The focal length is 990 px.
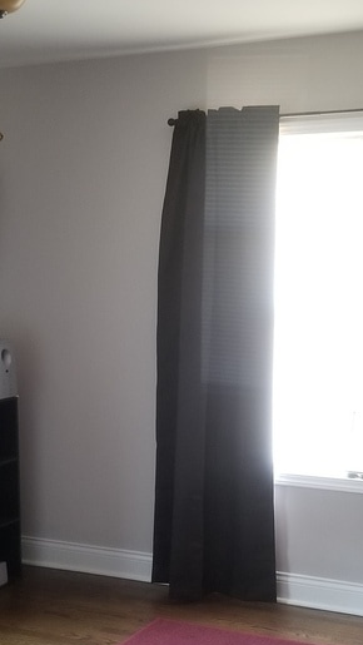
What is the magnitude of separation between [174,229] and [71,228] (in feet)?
1.99

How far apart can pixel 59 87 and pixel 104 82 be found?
0.25m

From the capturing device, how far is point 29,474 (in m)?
5.17

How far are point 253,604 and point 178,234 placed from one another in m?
1.76

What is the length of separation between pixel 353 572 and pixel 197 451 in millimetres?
901

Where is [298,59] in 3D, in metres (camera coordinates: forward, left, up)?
(4.47, -0.51, 1.13)

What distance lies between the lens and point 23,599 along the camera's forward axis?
4.61 m

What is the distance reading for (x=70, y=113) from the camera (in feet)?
16.2

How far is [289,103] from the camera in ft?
14.7

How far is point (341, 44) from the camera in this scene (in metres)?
4.38

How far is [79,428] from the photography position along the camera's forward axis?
16.5 ft

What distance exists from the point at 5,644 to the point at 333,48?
2.89 meters

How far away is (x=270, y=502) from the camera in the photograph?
4.49 metres

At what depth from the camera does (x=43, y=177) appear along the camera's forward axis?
504 cm

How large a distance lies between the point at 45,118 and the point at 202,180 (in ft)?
3.10

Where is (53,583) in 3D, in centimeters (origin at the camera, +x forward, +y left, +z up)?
(487, 65, -131)

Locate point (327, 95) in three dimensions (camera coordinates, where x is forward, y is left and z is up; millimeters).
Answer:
(4414, -627, 966)

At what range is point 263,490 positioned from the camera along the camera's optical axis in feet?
14.7
